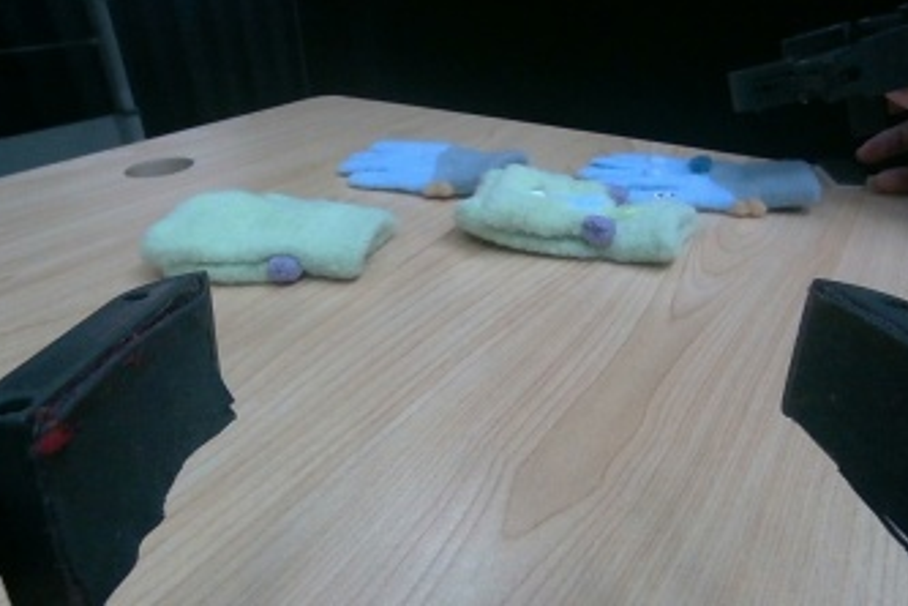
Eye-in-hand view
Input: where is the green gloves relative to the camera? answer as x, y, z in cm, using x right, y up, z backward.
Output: (-8.6, 1.9, -28.2)
